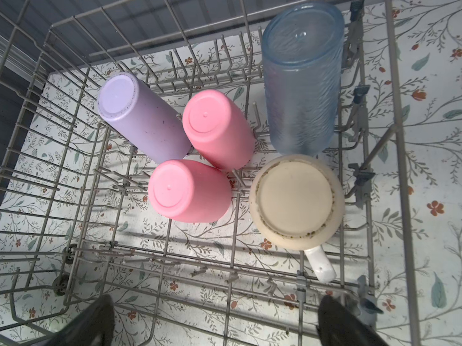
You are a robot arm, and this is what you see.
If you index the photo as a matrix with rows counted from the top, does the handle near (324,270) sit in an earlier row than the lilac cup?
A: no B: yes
A: no
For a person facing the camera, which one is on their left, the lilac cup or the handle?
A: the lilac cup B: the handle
B: the handle
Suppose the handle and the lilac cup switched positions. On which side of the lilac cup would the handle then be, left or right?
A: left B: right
A: left
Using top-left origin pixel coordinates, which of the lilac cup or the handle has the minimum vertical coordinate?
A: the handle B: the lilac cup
B: the lilac cup
